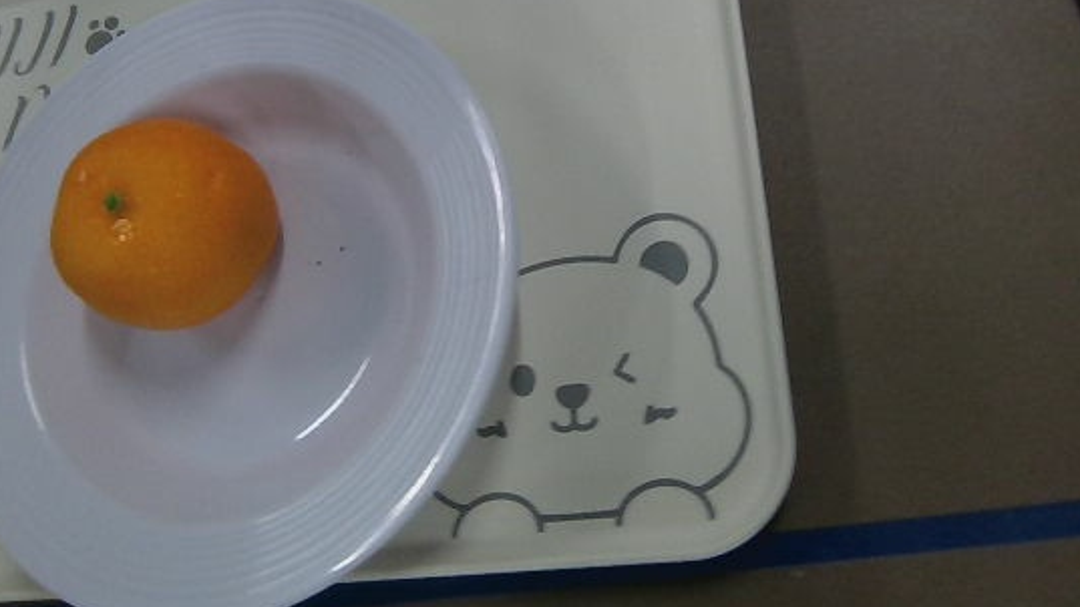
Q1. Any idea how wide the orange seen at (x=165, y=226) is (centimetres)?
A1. 7.3 cm.

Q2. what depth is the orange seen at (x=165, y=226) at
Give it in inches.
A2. 12.1 in.

